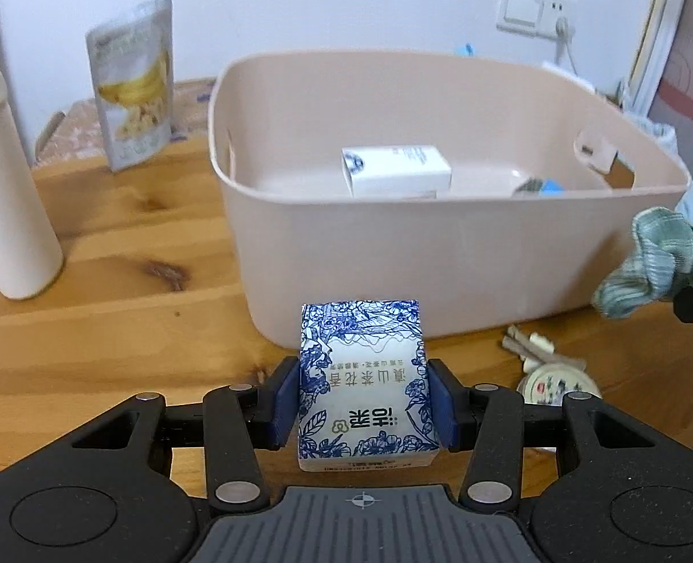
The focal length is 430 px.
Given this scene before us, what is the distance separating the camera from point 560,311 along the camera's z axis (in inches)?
10.37

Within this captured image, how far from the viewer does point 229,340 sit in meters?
0.251

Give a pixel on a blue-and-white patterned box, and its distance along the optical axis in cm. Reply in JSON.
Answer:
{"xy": [362, 378], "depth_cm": 14.0}

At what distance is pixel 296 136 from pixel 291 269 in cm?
19.0

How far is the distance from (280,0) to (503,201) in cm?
51.2

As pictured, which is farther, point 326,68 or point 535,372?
point 326,68

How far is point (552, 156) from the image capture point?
0.354 m

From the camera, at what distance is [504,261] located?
0.199 meters

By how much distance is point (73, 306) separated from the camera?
0.257 metres

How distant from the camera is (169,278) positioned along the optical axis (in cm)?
28.2

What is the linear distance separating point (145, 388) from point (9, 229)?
0.475 feet

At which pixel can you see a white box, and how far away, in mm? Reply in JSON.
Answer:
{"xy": [394, 170], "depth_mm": 233}

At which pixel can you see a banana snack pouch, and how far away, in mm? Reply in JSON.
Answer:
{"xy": [134, 82], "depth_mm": 333}

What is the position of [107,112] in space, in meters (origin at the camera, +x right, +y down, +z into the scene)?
(-0.224, -0.153, 0.329)

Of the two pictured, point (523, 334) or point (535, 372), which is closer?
point (535, 372)

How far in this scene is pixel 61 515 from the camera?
0.158 feet

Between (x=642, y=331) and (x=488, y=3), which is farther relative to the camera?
(x=488, y=3)

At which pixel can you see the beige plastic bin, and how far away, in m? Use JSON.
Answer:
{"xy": [422, 257], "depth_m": 0.184}

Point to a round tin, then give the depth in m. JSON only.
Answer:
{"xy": [554, 384], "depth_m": 0.215}

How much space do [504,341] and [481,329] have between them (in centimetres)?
1.7

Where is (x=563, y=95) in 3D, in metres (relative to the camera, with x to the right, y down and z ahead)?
(0.194, -0.166, 0.321)

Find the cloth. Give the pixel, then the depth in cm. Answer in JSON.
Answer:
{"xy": [658, 260], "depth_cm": 15.2}

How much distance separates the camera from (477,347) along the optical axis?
25.4 centimetres
